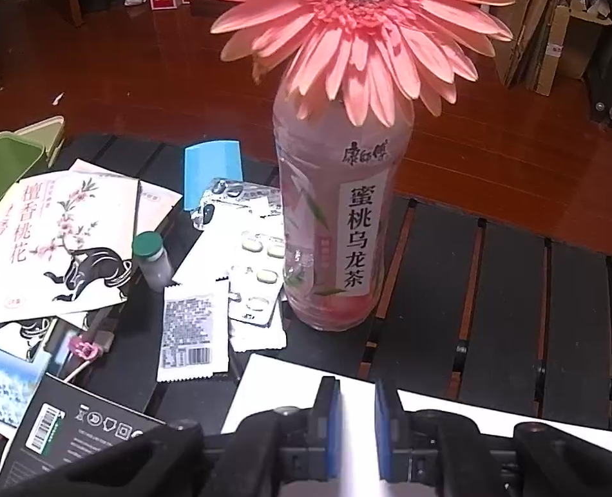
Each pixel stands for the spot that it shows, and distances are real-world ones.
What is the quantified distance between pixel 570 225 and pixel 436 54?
3.587ft

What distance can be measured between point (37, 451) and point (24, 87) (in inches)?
68.20

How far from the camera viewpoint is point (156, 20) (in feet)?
5.660

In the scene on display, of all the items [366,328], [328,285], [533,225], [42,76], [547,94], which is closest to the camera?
[328,285]

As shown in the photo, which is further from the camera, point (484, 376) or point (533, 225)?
point (533, 225)

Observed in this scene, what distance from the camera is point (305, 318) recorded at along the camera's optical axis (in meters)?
0.307

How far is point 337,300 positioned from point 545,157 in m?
1.150

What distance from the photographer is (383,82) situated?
0.143 meters

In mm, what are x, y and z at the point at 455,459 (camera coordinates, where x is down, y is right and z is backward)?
(35, 24, -71)

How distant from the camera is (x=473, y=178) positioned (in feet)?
3.757

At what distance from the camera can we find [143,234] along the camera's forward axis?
1.020ft

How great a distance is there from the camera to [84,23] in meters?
1.801

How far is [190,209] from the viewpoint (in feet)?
1.247

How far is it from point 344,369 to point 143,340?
0.447 feet

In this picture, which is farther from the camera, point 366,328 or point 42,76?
point 42,76

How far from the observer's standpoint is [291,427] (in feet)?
0.288

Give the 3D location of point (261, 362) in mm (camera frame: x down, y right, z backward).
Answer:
(42, -17, -175)

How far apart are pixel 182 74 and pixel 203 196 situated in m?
1.237

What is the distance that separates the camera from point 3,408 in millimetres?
244

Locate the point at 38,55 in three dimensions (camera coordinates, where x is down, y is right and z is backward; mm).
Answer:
(-809, -1127, -1655)

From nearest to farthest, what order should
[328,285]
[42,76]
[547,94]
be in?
[328,285]
[547,94]
[42,76]

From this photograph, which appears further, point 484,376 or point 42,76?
point 42,76

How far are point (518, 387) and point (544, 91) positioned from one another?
1.372m
